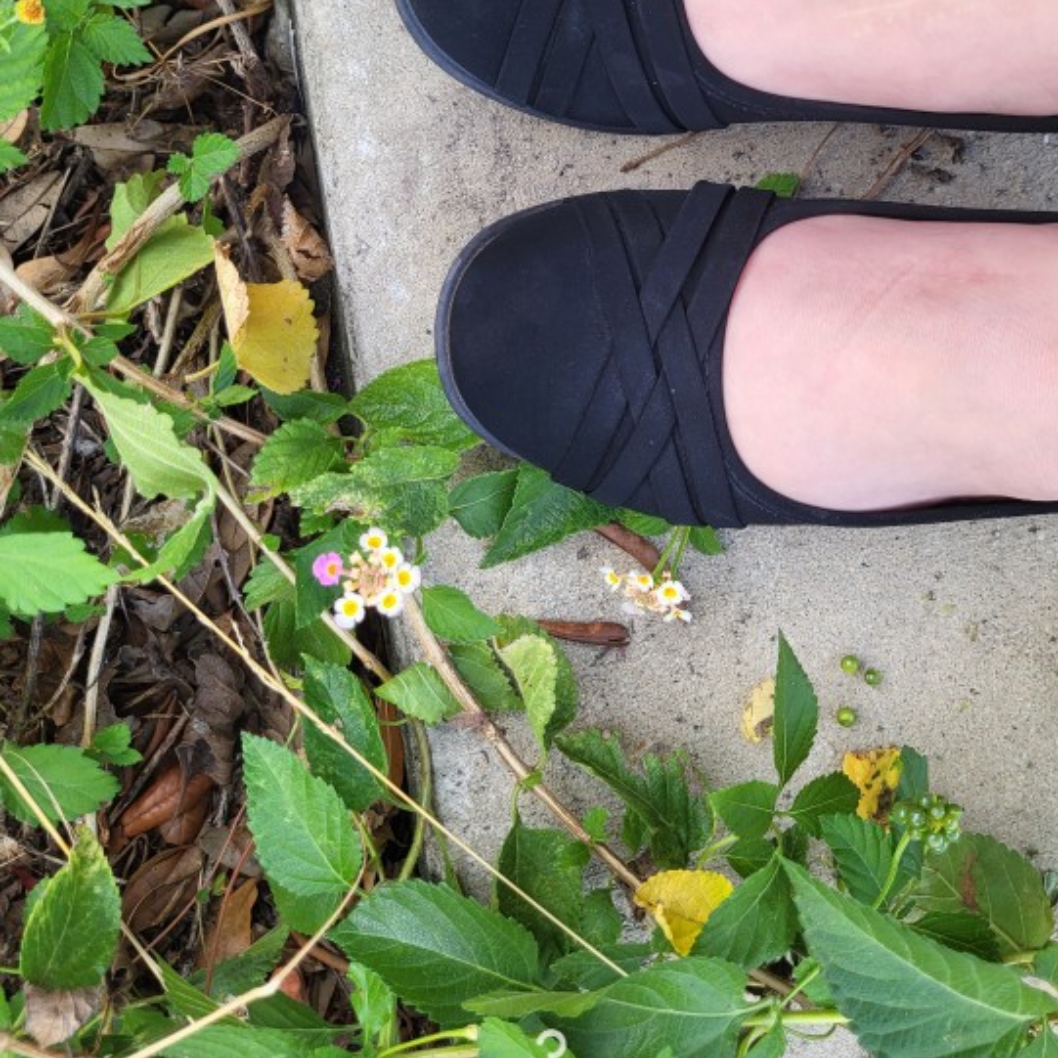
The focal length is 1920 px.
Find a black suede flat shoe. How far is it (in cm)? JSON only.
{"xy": [648, 347], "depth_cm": 58.1}
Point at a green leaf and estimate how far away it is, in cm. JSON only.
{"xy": [918, 994], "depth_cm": 45.6}
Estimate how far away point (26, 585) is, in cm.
50.1
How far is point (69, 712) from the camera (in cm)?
62.0
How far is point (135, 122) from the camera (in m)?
0.625
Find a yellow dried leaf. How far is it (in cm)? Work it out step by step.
Location: (268, 327)
Edge pixels: (220, 247), (304, 386)
Apparent span = sqrt((304 - 220)**2 + (386 - 247)**2) = 162 px
Real span ~ 5.0 cm
Distance from the camera = focal length * real span / apparent span = 1920 * 5.0 / 162 = 59.3 cm
